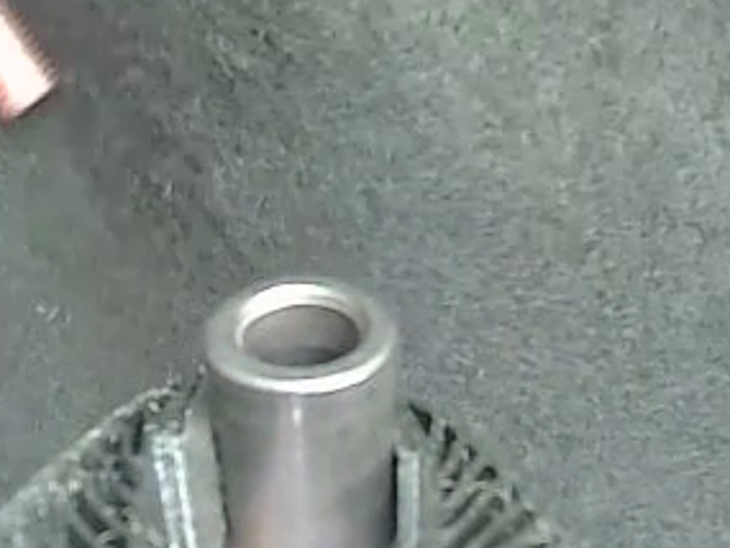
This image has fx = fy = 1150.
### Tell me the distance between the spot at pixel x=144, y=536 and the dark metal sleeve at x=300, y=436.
2 cm

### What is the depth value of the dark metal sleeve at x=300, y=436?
11 cm

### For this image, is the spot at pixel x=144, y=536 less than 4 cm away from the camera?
nope

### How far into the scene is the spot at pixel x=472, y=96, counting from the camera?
19 cm

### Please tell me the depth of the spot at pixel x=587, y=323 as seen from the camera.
20 cm

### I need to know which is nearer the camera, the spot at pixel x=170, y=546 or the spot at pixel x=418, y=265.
the spot at pixel x=170, y=546

